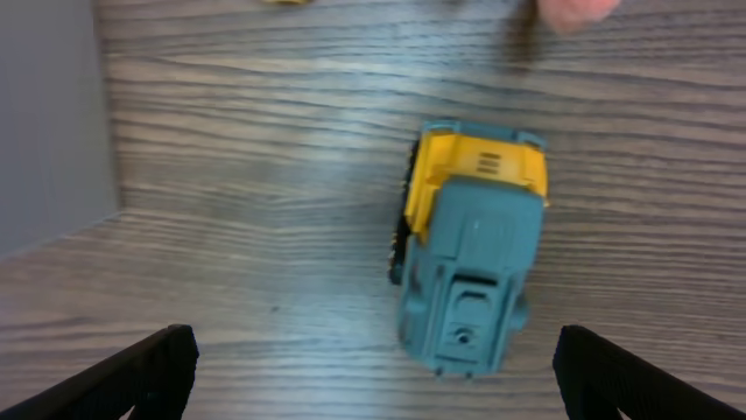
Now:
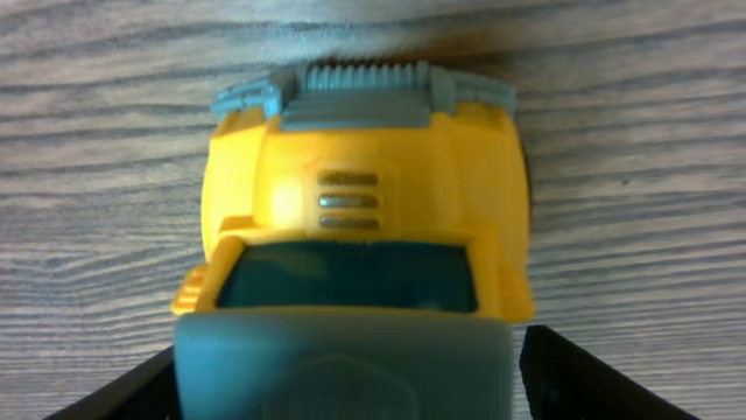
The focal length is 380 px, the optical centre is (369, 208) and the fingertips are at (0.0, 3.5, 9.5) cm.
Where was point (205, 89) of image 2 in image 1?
[395, 119]
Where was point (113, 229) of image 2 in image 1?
[316, 182]
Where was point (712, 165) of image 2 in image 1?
[630, 199]
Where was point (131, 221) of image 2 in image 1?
[329, 179]
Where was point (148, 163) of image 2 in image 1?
[351, 150]
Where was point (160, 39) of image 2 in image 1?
[384, 94]
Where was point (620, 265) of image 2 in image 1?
[584, 248]
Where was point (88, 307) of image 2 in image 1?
[278, 229]
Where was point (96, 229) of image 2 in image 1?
[306, 181]
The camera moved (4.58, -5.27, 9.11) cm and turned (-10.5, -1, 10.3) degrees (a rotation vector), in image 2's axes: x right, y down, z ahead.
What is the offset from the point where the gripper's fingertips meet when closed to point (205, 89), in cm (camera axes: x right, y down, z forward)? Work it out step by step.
Same point in image 1: (395, 119)
Lens distortion: small
Without the rotation = (395, 119) rotated by (10.5, 1, -10.3) degrees = (380, 37)
Shift in x = 380 − 205 = 175 px
Pixels from centre = 380 − 369 = 11 px
Depth = (focal length × move right − pixels from centre × move ahead) / shift = (380 × 4.58 − 11 × 9.11) / 175 = (1740.4 − 100.21) / 175 = 1640.19 / 175 = 9.4 cm
Right of the camera = (x − centre x) × depth / focal length = (205 − 369) × 9.4 / 380 = -4.1 cm
Down from the camera = (y − centre y) × depth / focal length = (89 − 208) × 9.4 / 380 = -2.9 cm
Offset = (right, down, depth) − fingertips = (-4.1, -2.9, 9.4) − (0.0, 3.5, 9.5) = (-4.1, -6.4, -0.1) cm
Between the fingers? no
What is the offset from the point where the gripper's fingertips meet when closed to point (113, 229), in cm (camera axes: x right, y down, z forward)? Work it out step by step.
Same point in image 1: (316, 182)
Lens distortion: small
Without the rotation = (316, 182) rotated by (10.5, 1, -10.3) degrees = (311, 121)
Shift in x = 311 − 113 = 198 px
Pixels from centre = 311 − 369 = -58 px
Depth = (focal length × move right − pixels from centre × move ahead) / shift = (380 × 4.58 − (-58) × 9.11) / 198 = (1740.4 − (-528.38)) / 198 = 2268.78 / 198 = 11.5 cm
Right of the camera = (x − centre x) × depth / focal length = (113 − 369) × 11.5 / 380 = -7.7 cm
Down from the camera = (y − centre y) × depth / focal length = (229 − 208) × 11.5 / 380 = 0.6 cm
Offset = (right, down, depth) − fingertips = (-7.7, 0.6, 11.5) − (0.0, 3.5, 9.5) = (-7.7, -2.9, 2.0) cm
Between the fingers? no
